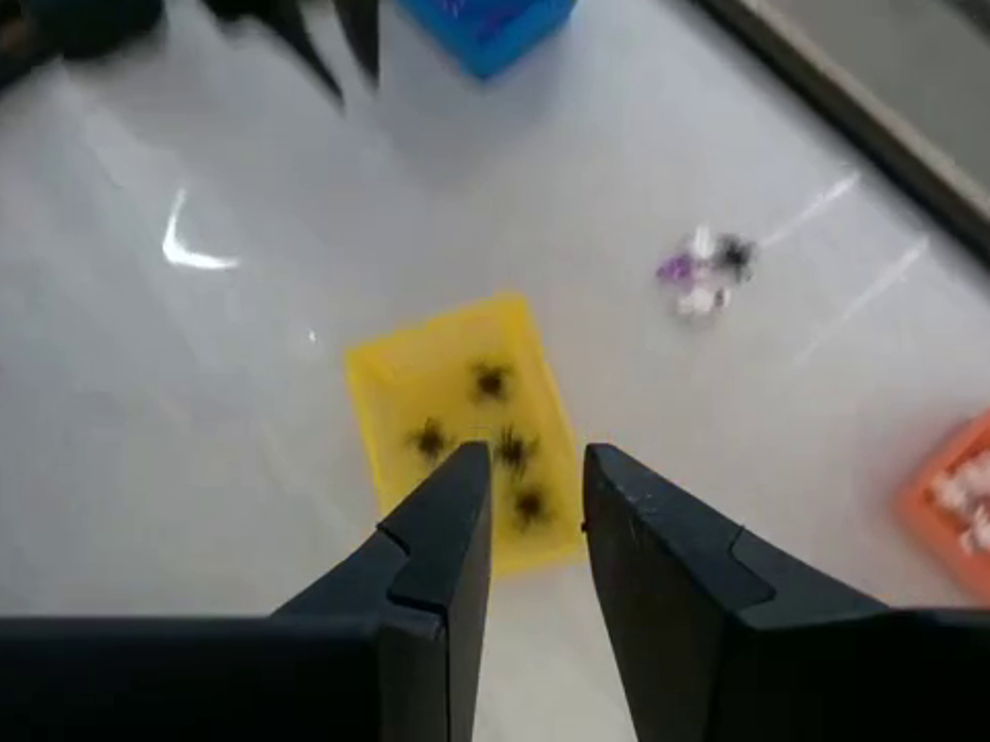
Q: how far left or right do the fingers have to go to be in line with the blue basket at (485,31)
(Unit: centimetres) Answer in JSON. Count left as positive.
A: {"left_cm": 1.3}
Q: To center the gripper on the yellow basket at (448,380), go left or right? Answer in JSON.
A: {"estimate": "left"}
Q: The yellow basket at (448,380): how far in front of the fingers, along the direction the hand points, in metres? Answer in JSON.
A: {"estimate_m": 0.315}
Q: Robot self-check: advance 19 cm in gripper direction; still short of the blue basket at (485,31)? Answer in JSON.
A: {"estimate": true}
